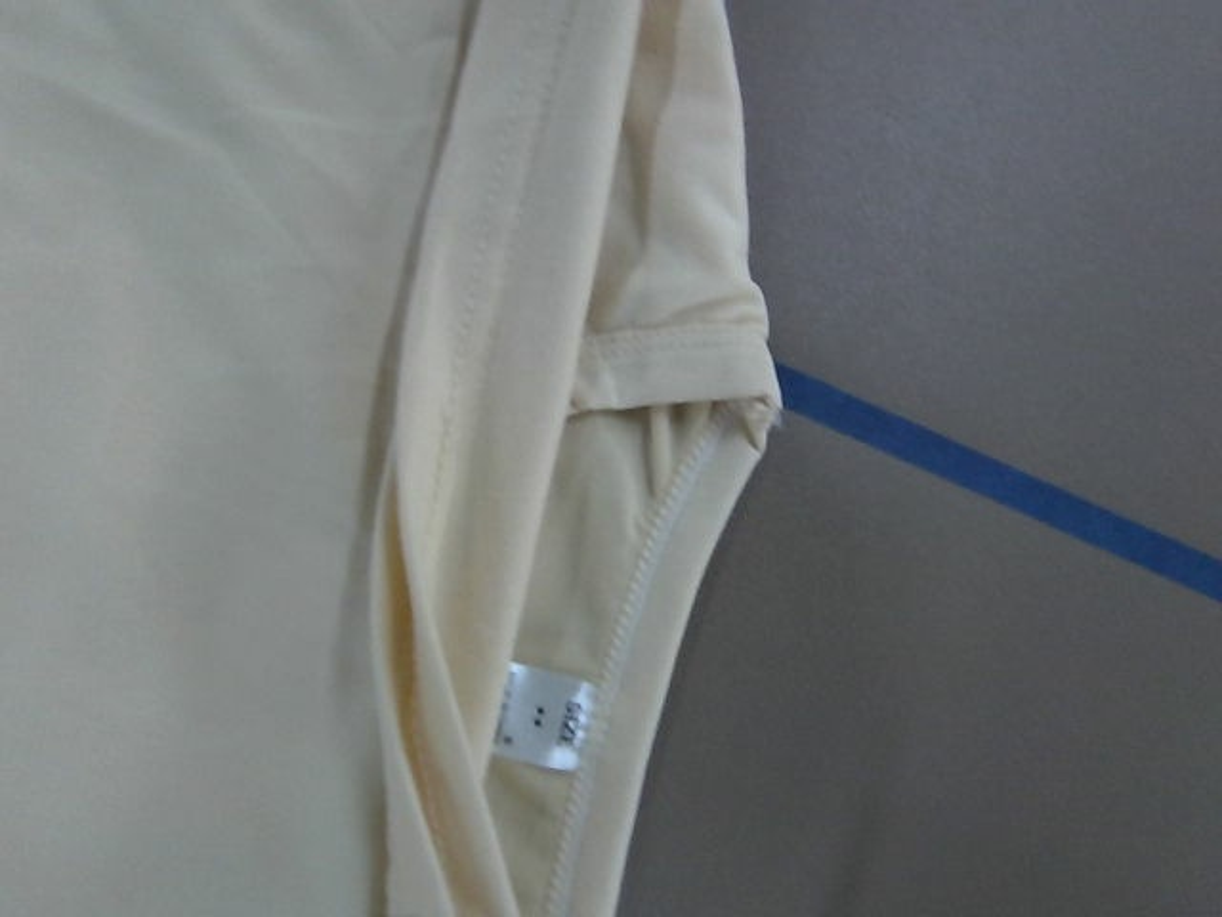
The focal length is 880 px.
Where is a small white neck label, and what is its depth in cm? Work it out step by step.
Pixel: (539, 717)
Edges: (534, 766), (554, 670)
Apparent span = √((554 − 534)² + (766 − 670)²) = 98 px
Real span ≈ 2.2 cm
Distance from the camera = focal length × real span / apparent span = 880 × 2.2 / 98 = 19.8 cm
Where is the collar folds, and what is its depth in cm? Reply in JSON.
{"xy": [501, 383], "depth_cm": 20.1}
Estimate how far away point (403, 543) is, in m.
0.194
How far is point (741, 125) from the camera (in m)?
0.217
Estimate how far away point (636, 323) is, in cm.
21.1
